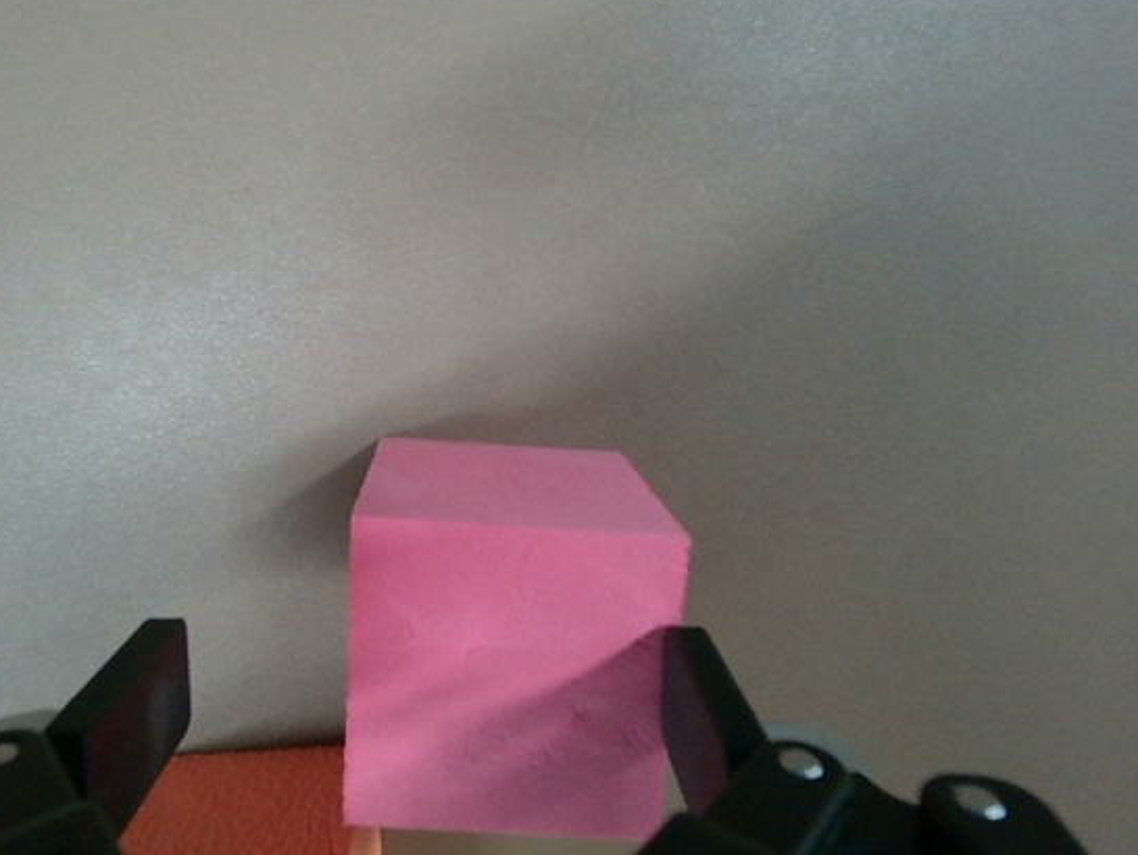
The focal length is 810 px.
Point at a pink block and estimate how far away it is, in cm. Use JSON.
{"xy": [520, 574], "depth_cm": 14.2}
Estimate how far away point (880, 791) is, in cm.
10.7
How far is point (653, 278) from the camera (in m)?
0.194
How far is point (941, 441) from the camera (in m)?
0.201
